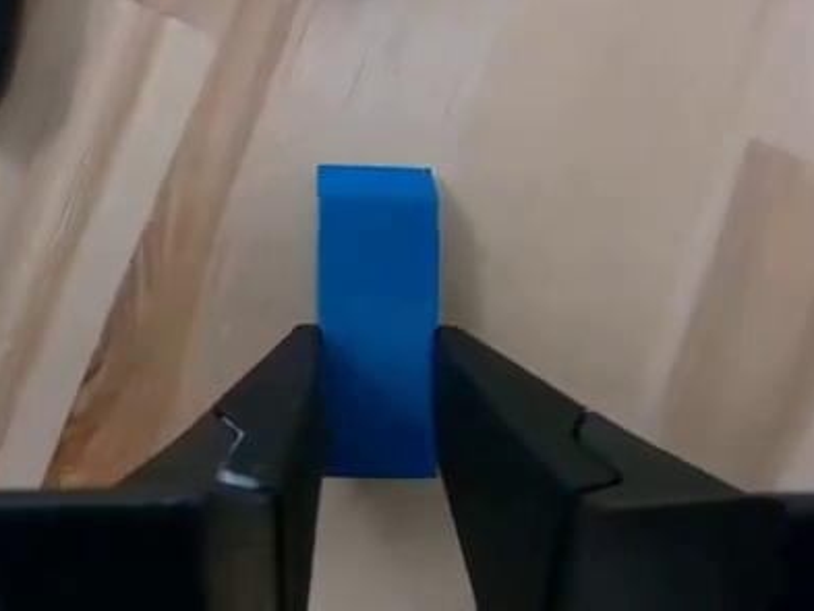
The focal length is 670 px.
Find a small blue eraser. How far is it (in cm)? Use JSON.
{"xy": [375, 280], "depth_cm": 10.3}
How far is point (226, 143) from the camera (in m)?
0.115
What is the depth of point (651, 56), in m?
0.123
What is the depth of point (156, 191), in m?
0.114
